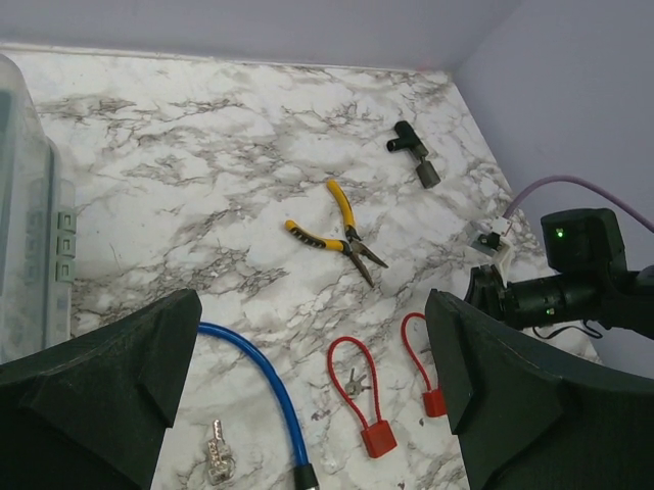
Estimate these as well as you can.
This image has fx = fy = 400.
From the lens, pixel (385, 263) is about 583 millimeters away.
The direct distance between pixel (385, 263) and pixel (637, 326) works out to 299 millimeters.
Going straight from pixel (522, 417) to pixel (273, 118) covers 565 millimeters.
Between pixel (310, 19) and pixel (406, 138), the distance is 238 millimeters.
Between pixel (522, 417) and pixel (413, 259), the more distant from the lens is pixel (413, 259).
The range from the camera to pixel (637, 326) is 396 millimeters.
Comparing pixel (406, 138) and pixel (273, 118), the more distant object is pixel (406, 138).
